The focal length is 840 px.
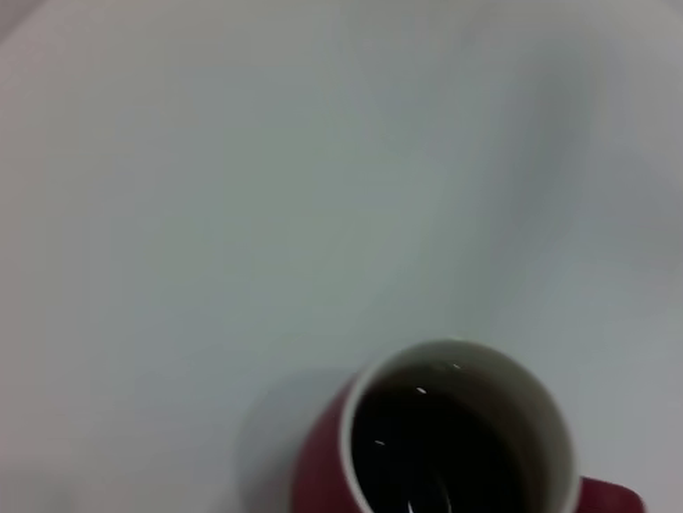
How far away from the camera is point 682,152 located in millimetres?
474

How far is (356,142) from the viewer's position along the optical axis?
0.44m

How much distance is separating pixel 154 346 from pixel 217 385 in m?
0.03

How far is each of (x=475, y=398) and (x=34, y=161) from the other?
23.1 cm

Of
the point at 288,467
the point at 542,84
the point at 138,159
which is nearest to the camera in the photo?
the point at 288,467

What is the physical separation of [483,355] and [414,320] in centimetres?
9.7

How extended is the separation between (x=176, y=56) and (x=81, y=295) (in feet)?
0.49

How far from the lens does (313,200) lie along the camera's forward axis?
41.4 centimetres

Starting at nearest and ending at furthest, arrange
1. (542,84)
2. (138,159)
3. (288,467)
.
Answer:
(288,467) → (138,159) → (542,84)

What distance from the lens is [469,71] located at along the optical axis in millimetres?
478

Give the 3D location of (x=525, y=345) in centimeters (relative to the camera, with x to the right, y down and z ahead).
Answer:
(8.4, 4.1, 39.3)

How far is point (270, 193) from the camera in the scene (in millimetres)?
411

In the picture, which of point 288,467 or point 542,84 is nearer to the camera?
point 288,467

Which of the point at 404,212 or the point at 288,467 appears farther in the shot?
the point at 404,212

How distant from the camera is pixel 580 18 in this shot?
516 mm

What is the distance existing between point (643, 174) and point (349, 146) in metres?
0.16

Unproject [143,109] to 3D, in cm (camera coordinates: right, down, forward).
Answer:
(-9.9, -7.4, 42.4)

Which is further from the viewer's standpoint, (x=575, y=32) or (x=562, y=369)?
(x=575, y=32)

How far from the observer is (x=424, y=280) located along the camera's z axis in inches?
15.81

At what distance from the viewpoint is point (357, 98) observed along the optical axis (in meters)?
0.45

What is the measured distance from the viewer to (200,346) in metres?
0.36

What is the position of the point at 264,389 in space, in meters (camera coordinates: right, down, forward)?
(-0.033, 0.057, 0.358)

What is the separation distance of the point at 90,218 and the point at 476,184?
19.2 centimetres
